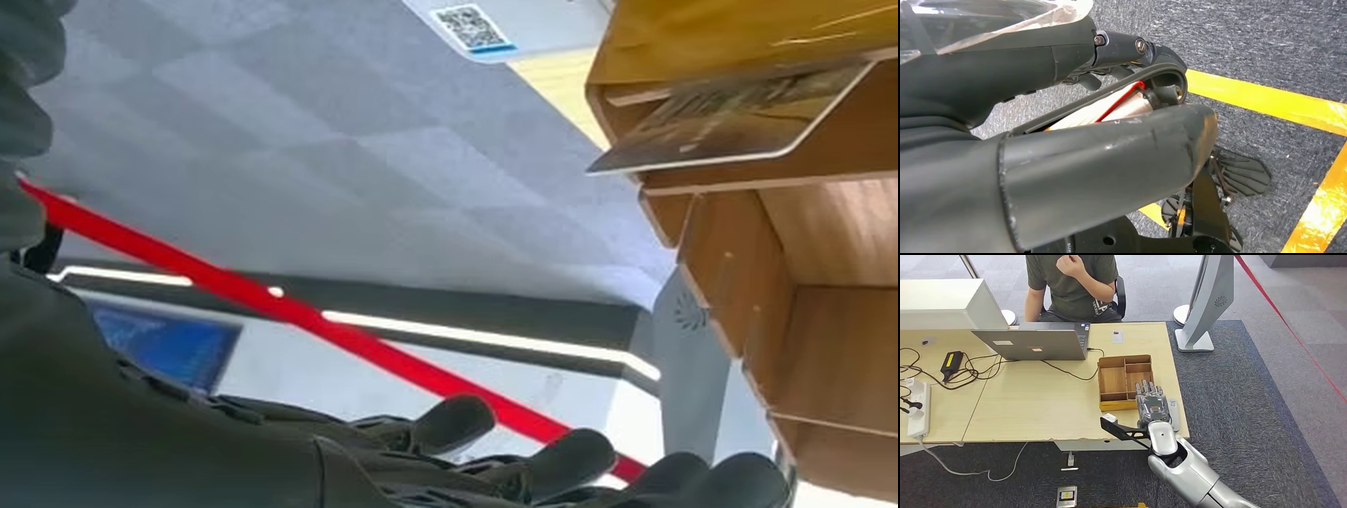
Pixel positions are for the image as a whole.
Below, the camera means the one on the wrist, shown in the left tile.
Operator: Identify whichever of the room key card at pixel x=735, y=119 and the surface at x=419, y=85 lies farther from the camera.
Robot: surface at x=419, y=85
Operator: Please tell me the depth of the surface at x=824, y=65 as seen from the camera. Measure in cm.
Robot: 16.5
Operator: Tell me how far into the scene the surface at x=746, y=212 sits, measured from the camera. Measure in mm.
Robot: 264
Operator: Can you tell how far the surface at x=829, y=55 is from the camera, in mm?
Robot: 164
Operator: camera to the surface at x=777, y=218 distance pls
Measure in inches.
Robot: 10.6
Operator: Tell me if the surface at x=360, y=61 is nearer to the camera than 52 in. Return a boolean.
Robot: False
